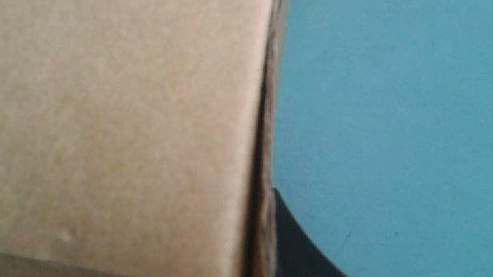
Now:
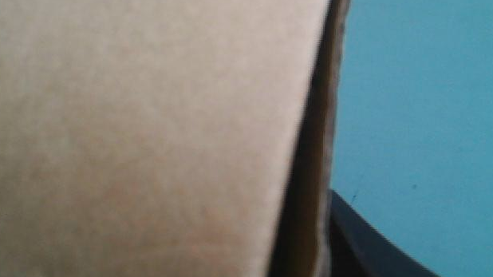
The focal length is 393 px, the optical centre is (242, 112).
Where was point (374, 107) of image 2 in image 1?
[374, 167]
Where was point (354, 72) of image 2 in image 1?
[361, 139]
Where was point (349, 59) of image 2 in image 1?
[358, 129]
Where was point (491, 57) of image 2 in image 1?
[469, 140]
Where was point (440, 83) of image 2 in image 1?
[427, 155]
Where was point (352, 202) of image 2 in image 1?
[351, 238]
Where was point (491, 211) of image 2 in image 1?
[460, 261]
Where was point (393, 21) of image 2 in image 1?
[394, 105]
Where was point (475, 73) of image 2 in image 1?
[454, 151]
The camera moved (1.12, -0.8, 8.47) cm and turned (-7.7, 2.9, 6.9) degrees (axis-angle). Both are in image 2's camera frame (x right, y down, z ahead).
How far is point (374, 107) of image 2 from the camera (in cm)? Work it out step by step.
Same point in image 1: (374, 167)
Lens distortion: small
With the camera's turn undone = (374, 167) rotated by (7.7, -2.9, -6.9) degrees = (354, 99)
Disparity in x = 354 - 374 = -20 px
Pixels from centre = 354 - 242 = 112 px
Depth = (focal length · move right - pixels from centre · move ahead) / disparity = (393 · 1.12 - 112 · 8.47) / (-20) = (440.16 - 948.64) / (-20) = -508.48 / (-20) = 25.4 cm
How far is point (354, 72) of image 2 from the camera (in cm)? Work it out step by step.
Same point in image 1: (361, 139)
Lens distortion: small
With the camera's turn undone = (361, 139) rotated by (7.7, -2.9, -6.9) degrees = (339, 73)
Disparity in x = 339 - 354 = -15 px
Pixels from centre = 339 - 242 = 97 px
Depth = (focal length · move right - pixels from centre · move ahead) / disparity = (393 · 1.12 - 97 · 8.47) / (-15) = (440.16 - 821.59) / (-15) = -381.43 / (-15) = 25.4 cm
